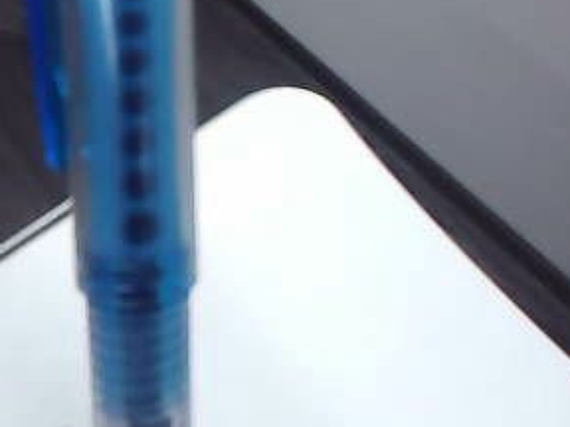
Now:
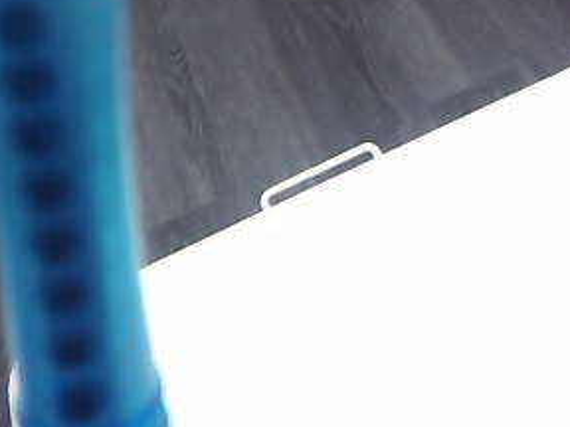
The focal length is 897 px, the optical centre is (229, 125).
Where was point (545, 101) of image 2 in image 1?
[217, 137]
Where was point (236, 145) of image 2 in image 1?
out of view
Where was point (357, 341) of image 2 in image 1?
[85, 361]
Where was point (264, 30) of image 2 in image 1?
out of view
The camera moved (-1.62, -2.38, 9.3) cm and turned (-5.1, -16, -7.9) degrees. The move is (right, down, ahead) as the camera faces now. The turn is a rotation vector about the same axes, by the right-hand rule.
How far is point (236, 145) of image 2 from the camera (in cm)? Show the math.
In image 1: out of view, so can't triangulate
Depth by eye: about 141.9 cm
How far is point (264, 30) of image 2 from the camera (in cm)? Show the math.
In image 1: out of view, so can't triangulate
Depth by eye: about 155.3 cm
